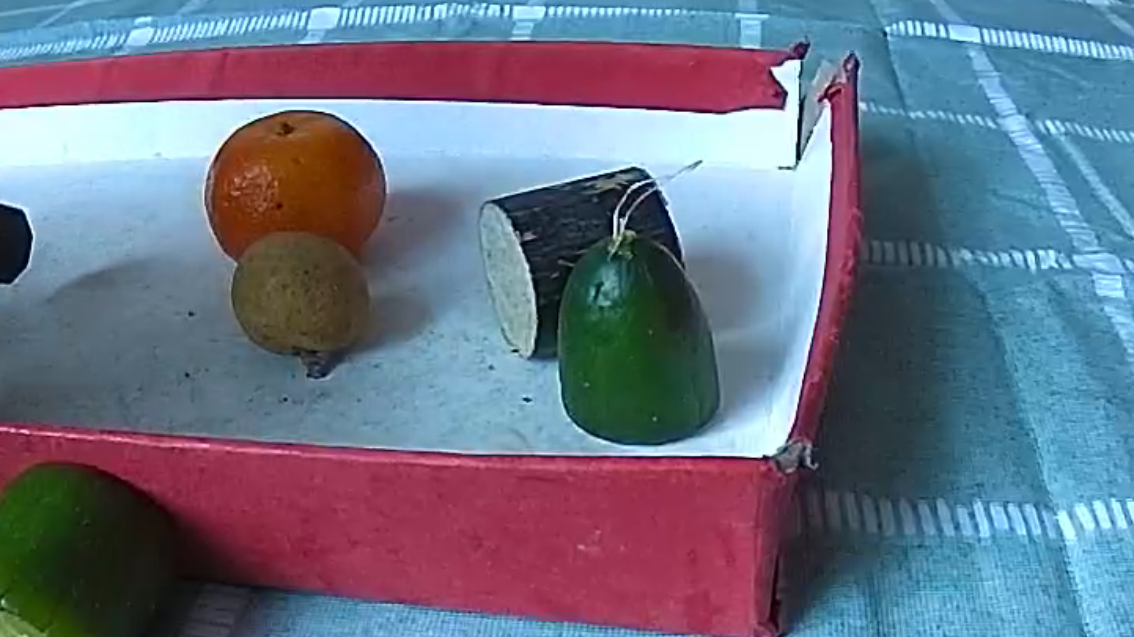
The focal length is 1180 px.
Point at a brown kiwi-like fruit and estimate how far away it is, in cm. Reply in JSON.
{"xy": [301, 288], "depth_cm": 23.2}
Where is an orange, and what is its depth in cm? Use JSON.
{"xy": [291, 175], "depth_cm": 25.6}
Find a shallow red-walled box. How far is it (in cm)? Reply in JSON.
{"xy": [667, 543], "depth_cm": 16.8}
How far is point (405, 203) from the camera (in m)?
0.303
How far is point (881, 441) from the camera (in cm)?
22.2
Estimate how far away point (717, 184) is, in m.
0.307
